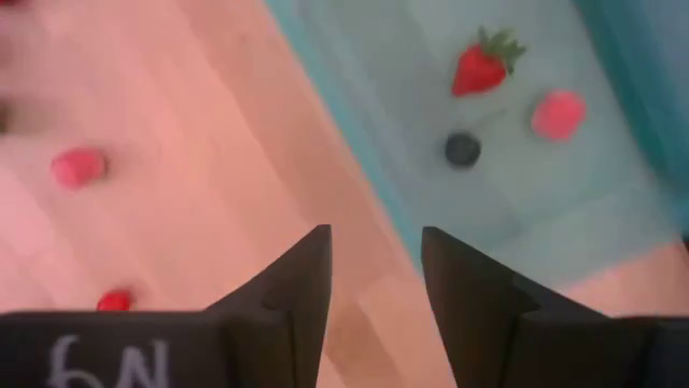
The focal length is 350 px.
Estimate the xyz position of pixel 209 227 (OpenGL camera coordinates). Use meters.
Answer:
(-0.111, -0.027, -0.282)

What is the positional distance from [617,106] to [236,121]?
0.277 metres

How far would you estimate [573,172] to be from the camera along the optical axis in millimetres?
257

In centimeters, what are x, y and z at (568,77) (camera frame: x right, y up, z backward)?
(15.8, 8.3, -24.5)

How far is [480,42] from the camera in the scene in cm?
24.3

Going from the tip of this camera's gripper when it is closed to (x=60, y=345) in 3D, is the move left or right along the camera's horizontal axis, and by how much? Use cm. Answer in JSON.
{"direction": "left", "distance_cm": 3.9}

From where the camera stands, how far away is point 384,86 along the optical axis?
25.5 cm

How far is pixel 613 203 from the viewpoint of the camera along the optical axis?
0.845 ft

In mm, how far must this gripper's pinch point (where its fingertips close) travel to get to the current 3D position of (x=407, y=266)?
179

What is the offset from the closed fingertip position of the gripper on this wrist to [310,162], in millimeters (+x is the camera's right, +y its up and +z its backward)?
(-38, 43, -159)

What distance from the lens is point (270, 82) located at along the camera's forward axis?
0.259 meters

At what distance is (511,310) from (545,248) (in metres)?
0.242

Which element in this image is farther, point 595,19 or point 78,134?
point 78,134

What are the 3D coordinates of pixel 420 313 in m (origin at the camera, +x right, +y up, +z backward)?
(0.061, -0.097, -0.286)

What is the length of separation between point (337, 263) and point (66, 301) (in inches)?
9.49

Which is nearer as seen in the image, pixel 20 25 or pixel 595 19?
pixel 595 19

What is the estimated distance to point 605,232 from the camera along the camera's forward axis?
0.263m

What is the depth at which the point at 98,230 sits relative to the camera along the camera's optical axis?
0.944 ft

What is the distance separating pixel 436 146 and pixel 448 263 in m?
0.189

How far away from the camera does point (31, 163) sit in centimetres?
28.0

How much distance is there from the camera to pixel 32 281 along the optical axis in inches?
11.80

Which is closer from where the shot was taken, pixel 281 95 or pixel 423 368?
pixel 281 95

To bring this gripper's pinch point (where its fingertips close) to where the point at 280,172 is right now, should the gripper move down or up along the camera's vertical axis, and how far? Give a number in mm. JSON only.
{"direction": "up", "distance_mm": 35}

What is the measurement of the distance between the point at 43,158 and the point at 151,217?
0.097m

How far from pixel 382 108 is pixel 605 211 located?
7.26 inches
